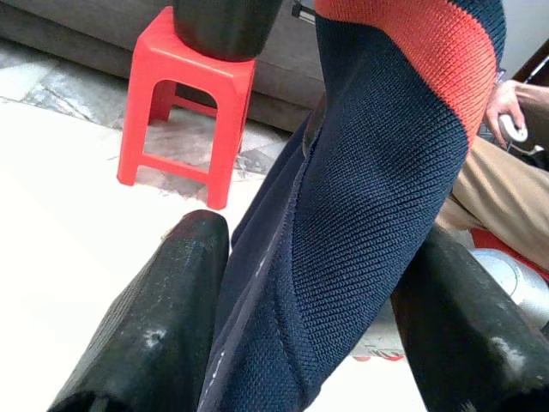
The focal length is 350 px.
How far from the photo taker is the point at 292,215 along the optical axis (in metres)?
0.079

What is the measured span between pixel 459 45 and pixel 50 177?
1.105m

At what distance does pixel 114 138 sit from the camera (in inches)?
43.04

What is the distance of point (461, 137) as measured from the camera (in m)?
0.068

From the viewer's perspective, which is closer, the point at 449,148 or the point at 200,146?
the point at 449,148

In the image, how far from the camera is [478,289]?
64 mm

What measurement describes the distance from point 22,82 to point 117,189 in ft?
1.796

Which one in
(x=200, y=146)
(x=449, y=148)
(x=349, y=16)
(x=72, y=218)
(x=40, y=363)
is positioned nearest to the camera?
(x=449, y=148)

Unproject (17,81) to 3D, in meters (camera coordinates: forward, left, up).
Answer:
(1.126, 0.862, 0.402)

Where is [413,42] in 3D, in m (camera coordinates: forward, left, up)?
(0.066, -0.026, 0.031)

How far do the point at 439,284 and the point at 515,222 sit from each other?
757mm

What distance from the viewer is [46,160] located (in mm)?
973

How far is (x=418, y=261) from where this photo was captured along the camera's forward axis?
0.078 meters

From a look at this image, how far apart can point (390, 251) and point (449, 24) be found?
4.4 cm

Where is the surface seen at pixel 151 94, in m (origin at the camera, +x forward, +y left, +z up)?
(0.829, 0.309, 0.263)

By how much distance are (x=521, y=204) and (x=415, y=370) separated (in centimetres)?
74.4

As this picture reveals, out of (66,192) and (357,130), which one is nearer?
(357,130)

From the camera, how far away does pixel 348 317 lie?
6.9 cm

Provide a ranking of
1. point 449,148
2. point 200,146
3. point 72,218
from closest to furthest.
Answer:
point 449,148
point 72,218
point 200,146

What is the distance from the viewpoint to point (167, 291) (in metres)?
0.061

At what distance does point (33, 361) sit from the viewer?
69.1cm

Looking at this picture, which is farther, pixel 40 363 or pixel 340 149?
pixel 40 363

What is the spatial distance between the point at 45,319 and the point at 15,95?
0.764 metres
